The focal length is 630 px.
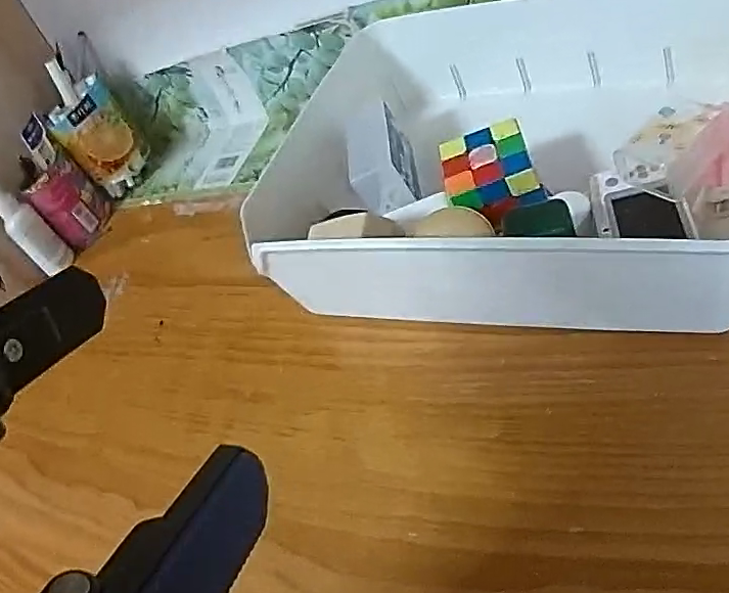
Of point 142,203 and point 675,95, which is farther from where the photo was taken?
point 142,203

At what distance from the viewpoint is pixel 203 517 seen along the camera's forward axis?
3.61 inches

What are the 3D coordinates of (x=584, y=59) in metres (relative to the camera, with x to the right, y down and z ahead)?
(0.163, -0.184, 0.441)

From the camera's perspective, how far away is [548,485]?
29.8 cm

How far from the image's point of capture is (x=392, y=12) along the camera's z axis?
1.634 ft

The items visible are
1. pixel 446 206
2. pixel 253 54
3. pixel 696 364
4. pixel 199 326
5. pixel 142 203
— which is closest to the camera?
pixel 696 364

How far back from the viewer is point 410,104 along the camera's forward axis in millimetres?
538

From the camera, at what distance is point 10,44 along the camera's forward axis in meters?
0.630

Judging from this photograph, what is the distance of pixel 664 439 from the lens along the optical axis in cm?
28.1

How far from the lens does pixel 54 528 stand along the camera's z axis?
1.480ft

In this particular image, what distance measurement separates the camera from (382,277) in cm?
35.8

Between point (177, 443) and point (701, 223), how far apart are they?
378 millimetres

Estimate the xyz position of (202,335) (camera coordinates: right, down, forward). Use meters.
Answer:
(-0.130, 0.031, 0.494)

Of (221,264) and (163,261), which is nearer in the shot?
(221,264)

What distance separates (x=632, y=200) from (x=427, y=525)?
0.218m

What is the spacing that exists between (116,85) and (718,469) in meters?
0.729

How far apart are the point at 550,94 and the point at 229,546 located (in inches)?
18.07

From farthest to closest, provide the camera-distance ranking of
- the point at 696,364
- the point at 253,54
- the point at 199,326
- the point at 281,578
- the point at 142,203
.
1. the point at 142,203
2. the point at 253,54
3. the point at 199,326
4. the point at 281,578
5. the point at 696,364

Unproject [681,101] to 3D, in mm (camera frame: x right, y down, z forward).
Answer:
(228, -145, 406)

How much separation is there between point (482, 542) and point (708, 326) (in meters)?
0.161

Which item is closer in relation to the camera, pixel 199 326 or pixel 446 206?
pixel 446 206

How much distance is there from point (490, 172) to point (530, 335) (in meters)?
0.101

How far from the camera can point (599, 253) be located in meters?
0.266
